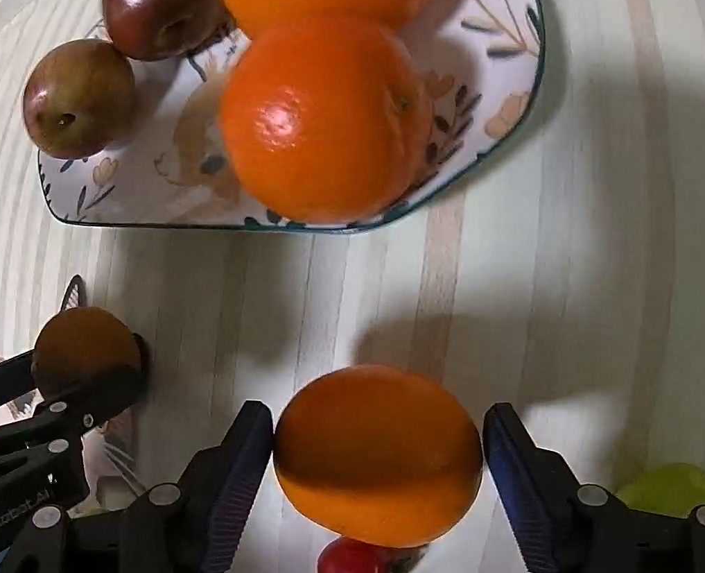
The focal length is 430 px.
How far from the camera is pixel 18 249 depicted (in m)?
0.254

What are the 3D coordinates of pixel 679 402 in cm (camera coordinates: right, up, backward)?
(11.8, -4.1, -11.8)

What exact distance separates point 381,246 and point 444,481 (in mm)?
91

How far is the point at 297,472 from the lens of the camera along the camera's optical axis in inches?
3.96

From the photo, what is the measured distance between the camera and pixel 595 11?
136mm

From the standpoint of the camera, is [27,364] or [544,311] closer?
[544,311]

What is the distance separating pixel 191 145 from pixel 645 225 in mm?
196

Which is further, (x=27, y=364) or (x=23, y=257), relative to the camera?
(x=23, y=257)

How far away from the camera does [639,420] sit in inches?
4.84

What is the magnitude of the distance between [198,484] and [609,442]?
5.26 inches

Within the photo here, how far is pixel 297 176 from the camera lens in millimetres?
103

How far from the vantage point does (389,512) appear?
9.2cm

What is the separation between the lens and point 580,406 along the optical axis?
0.430ft

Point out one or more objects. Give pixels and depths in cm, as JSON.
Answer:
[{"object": "plate", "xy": [505, 59], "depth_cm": 12.9}]

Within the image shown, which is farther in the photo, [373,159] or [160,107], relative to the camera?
[160,107]

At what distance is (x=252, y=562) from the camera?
0.553 feet

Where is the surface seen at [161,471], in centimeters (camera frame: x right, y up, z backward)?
(-9.9, -9.3, -18.9)

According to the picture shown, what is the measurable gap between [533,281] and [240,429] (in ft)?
0.349
